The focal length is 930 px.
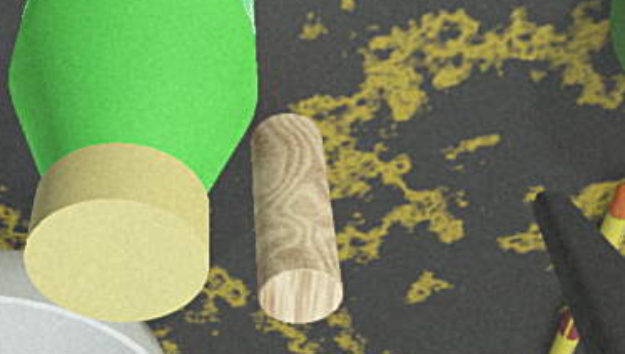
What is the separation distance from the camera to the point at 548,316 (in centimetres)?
41.2

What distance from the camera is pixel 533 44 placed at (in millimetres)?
311

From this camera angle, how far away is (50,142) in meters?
0.156

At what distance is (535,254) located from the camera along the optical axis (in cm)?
38.3

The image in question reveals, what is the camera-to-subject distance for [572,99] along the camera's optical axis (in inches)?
12.94

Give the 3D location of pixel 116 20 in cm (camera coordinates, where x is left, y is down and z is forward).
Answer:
(3.5, -2.8, 16.1)

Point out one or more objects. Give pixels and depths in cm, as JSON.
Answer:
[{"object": "bottle", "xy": [136, 50], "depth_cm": 15.9}, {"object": "pen", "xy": [615, 232], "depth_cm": 36.5}, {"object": "cylinder", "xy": [293, 221], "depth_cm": 28.4}]

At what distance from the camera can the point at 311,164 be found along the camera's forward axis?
1.003 ft

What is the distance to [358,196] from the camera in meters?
0.353

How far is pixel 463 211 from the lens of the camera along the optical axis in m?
0.363
